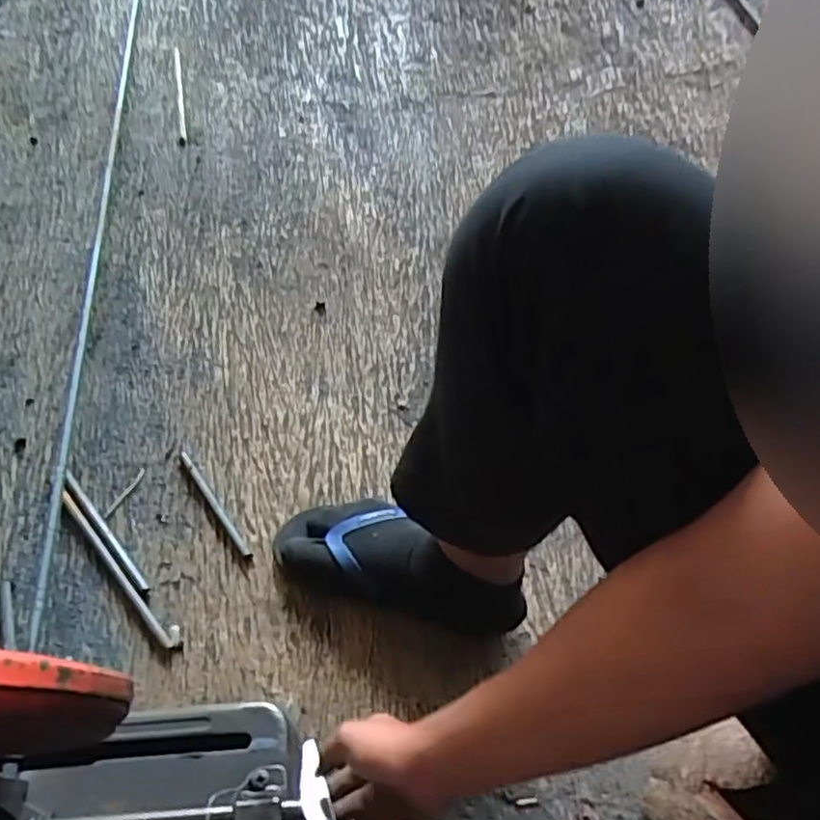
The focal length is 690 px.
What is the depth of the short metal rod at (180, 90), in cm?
114.1
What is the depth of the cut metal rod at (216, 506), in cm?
77.6
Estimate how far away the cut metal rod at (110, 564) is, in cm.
74.6
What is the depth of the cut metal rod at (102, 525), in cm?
76.6
